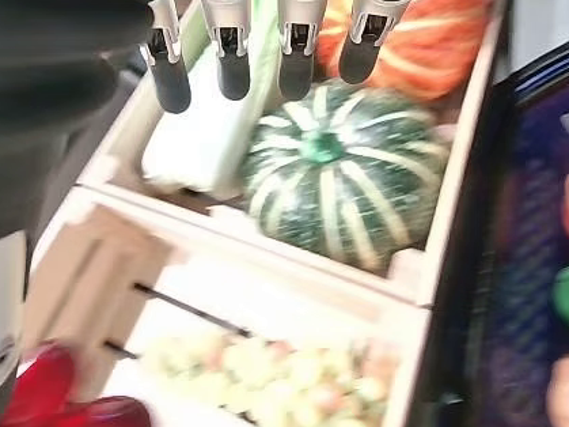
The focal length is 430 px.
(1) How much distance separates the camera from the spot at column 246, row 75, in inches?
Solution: About 6.5 in.
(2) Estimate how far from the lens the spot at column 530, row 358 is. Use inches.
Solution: About 18.6 in.
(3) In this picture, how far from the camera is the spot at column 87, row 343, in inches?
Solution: About 20.3 in.
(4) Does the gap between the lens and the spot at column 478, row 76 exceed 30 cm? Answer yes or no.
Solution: Yes.
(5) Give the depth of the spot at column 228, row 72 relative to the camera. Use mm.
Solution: About 162 mm.
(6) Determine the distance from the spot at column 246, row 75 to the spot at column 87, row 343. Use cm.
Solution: About 46.5 cm.
